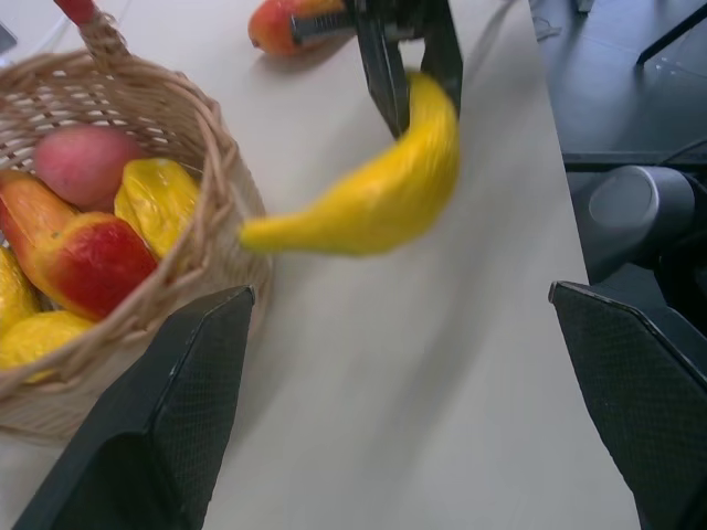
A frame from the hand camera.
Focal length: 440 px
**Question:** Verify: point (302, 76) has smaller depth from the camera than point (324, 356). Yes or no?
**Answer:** No

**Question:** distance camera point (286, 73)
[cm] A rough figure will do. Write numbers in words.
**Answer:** Thirty-seven centimetres

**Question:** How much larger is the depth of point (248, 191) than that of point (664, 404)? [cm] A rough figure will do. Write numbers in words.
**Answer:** Fifteen centimetres

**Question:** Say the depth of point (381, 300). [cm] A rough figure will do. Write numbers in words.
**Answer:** Twenty-six centimetres

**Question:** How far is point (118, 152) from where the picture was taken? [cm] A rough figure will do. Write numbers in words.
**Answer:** Twenty-six centimetres

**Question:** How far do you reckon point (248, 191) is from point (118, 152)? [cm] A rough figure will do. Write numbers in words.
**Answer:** Ten centimetres

